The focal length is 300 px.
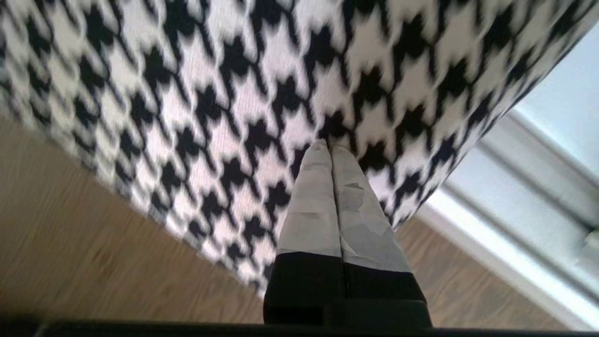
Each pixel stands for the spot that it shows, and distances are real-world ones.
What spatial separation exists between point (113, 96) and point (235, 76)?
0.050 m

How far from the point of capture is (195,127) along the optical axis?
113mm

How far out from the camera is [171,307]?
356mm

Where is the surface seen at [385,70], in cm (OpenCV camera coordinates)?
(2.7, -3.2, 9.9)

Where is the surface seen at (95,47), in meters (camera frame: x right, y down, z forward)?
(-0.072, -0.042, 0.104)

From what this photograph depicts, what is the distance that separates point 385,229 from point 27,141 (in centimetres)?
36.8

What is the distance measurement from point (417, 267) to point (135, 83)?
1.063 ft

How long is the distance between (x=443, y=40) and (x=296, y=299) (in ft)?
0.289

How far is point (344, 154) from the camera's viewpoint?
11.1cm

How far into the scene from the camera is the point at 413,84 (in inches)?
4.02

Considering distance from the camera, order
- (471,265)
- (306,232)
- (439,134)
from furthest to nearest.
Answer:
1. (471,265)
2. (439,134)
3. (306,232)

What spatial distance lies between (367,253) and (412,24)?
7.0cm

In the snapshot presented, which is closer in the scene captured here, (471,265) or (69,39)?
(69,39)

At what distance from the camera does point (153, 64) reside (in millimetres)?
104

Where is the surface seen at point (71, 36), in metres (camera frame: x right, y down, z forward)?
(-0.080, -0.046, 0.103)

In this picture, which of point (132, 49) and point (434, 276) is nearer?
point (132, 49)

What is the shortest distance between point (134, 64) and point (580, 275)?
348mm

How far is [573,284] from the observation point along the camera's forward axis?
0.841 feet

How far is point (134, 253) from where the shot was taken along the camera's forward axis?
33.2cm

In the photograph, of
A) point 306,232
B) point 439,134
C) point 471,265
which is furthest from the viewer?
point 471,265

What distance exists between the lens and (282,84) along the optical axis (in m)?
0.103

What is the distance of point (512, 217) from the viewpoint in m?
0.242
